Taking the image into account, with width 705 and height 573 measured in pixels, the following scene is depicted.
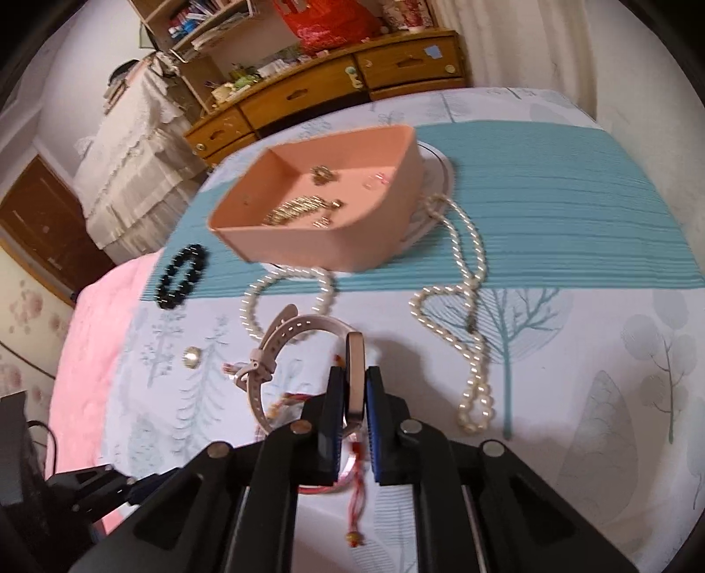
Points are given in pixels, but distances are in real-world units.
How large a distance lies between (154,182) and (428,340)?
1494mm

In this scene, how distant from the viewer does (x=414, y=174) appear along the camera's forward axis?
0.185 metres

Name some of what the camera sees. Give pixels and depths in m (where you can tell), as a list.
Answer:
- pink tray (326, 246): 0.166 m
- gold chain (299, 208)
- pink watch (354, 375): 0.109 m

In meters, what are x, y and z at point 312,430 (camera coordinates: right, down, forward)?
(-0.013, 0.041, 0.081)

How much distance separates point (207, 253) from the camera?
11.23 inches

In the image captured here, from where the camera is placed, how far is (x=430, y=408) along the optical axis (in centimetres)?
12.6

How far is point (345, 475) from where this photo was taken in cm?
12.2

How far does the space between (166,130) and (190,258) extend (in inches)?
48.10

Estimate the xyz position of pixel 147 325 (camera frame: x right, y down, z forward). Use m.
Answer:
(-0.265, 0.028, 0.273)

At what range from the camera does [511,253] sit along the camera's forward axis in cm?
15.0

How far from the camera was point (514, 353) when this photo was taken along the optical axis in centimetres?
12.2

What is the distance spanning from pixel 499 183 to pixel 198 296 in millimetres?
303

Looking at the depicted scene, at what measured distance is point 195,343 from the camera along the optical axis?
215 mm

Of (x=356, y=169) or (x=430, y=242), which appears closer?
(x=430, y=242)

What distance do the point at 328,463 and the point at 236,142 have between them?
1.246 m

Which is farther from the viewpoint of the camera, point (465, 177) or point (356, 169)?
point (356, 169)

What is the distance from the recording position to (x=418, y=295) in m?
0.159

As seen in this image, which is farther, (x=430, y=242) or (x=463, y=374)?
(x=430, y=242)
